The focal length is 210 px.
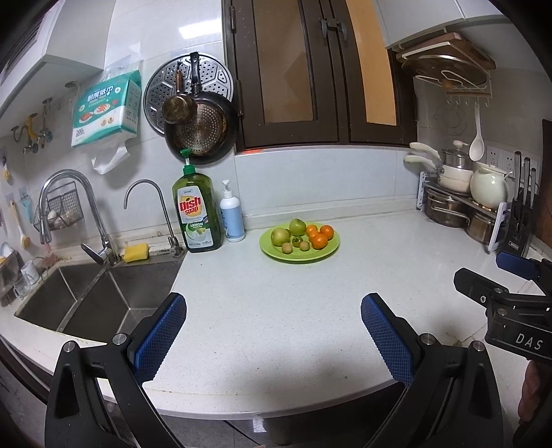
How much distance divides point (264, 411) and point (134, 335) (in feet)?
0.776

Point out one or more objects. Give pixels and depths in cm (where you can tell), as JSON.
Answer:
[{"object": "green dish soap bottle", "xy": [197, 214], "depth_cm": 55.0}, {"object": "white-and-blue pump bottle", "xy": [232, 220], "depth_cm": 60.9}, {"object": "yellow sponge", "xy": [136, 252], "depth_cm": 61.5}, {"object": "green plate", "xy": [299, 256], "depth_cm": 52.0}, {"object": "steel sink", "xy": [86, 306]}, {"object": "knife block", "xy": [518, 223]}]

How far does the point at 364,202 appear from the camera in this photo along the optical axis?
727mm

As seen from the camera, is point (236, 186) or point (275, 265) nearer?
point (275, 265)

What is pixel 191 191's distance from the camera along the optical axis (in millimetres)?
523

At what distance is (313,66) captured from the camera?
568 mm

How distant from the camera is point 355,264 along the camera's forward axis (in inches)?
18.92

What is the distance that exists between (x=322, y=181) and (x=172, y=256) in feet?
1.815

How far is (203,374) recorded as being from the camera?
257mm

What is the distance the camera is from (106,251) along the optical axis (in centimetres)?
56.4

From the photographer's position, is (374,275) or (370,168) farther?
(370,168)

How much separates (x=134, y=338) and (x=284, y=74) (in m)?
0.804

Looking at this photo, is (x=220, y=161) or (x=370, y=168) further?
(x=370, y=168)

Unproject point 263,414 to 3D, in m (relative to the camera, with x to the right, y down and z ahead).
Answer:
(-0.013, 0.236, 0.203)

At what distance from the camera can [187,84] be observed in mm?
487

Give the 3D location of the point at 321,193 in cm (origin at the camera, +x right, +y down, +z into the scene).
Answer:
(16.6, -14.0, 70.6)

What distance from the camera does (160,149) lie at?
0.571 m

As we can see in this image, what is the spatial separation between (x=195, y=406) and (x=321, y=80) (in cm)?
91.7
